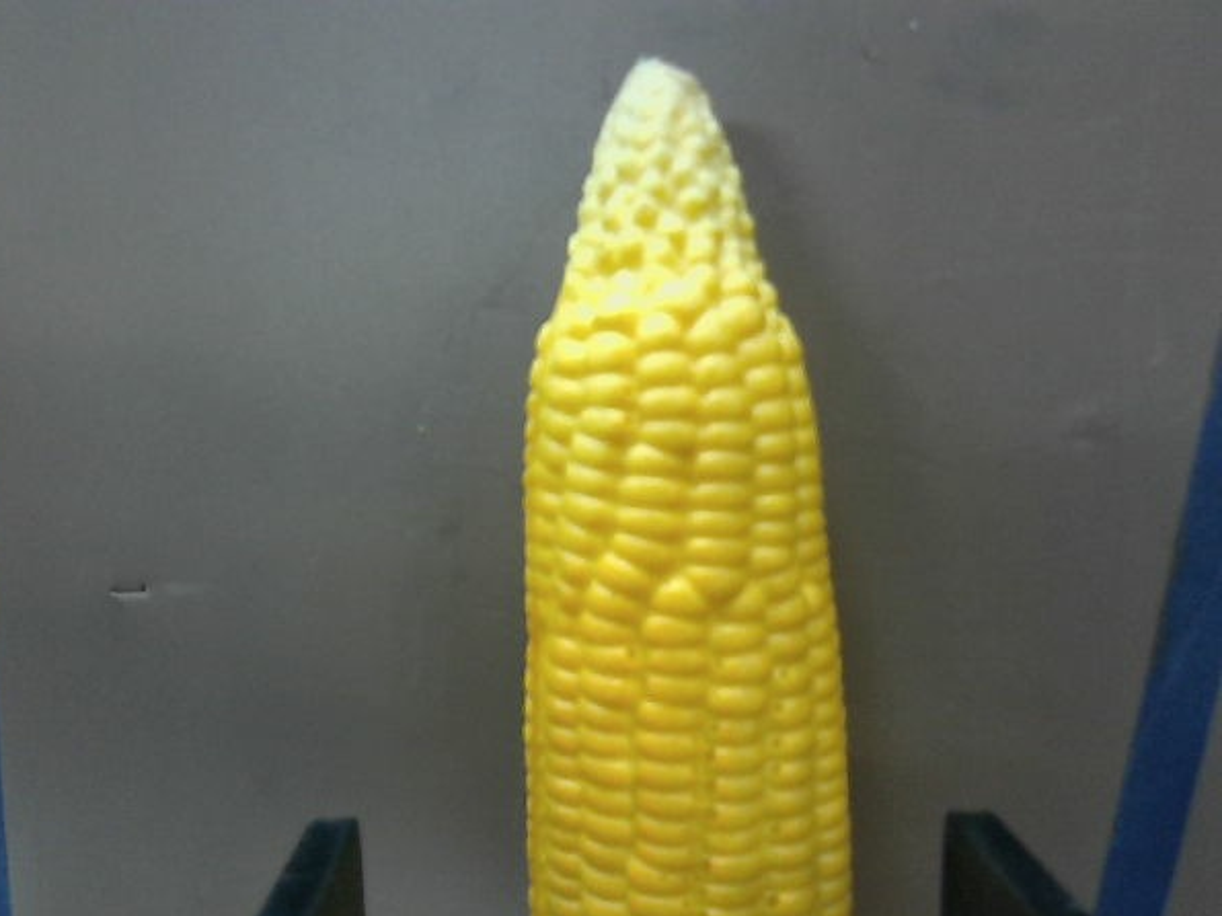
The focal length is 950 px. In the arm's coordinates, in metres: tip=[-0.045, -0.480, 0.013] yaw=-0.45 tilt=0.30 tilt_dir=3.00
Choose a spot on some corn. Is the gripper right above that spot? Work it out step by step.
Corn: pixel (684, 699)
Going straight down, the gripper lands at: (643, 837)
Offset right in the image ≈ 0.012 m
Offset up in the image ≈ 0.040 m
Image right, in the arm's axes = (cos(yaw), sin(yaw)) = (cos(-0.45), sin(-0.45)) = (0.900, -0.435)
Image up, in the arm's axes = (-sin(yaw), cos(yaw)) = (0.435, 0.900)
Move = offset right × image right + offset up × image up = 0.012 × (0.900, -0.435) + 0.040 × (0.435, 0.900) = (0.028, 0.031) m
Goal = tip + move = (-0.045, -0.480) + (0.028, 0.031) = (-0.017, -0.449) m
Length of the move = √(0.028² + 0.031²) = 0.042 m
Lined up (within 0.02 m)? 0.042 ≥ 0.02, so no
